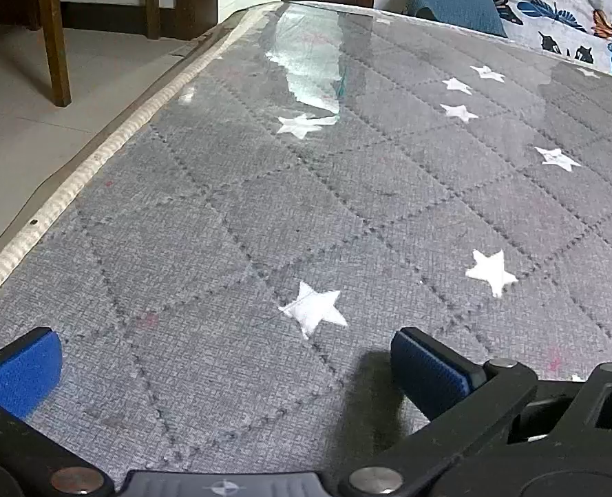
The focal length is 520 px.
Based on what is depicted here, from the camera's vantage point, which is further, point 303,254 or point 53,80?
point 53,80

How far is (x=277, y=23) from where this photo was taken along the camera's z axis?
0.416 m

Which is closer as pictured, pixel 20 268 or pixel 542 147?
pixel 20 268

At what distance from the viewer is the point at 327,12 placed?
45.5cm

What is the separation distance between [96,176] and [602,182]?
0.935ft

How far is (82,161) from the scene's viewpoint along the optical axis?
233mm

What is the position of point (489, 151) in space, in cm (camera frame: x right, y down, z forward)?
(10.8, -5.4, 28.1)

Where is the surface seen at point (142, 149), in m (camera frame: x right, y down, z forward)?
(-0.083, -0.051, 0.248)

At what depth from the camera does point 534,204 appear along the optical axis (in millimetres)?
246

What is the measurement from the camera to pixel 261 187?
0.232 m

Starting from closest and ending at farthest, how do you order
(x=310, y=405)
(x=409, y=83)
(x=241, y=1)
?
(x=310, y=405)
(x=409, y=83)
(x=241, y=1)

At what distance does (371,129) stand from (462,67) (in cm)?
15.0

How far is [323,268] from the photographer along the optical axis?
0.650ft

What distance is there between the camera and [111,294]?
0.576ft

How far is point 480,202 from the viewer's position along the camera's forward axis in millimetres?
242

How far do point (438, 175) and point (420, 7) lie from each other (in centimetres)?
96.1

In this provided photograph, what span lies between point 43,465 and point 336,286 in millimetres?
140

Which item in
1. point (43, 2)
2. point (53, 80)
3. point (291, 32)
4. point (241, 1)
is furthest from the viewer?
point (241, 1)

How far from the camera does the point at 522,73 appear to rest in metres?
0.391

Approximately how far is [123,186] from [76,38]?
2246 mm

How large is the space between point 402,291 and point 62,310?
126mm

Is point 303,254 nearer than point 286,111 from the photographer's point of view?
Yes

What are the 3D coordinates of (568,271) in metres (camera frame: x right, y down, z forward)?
(0.119, 0.012, 0.210)
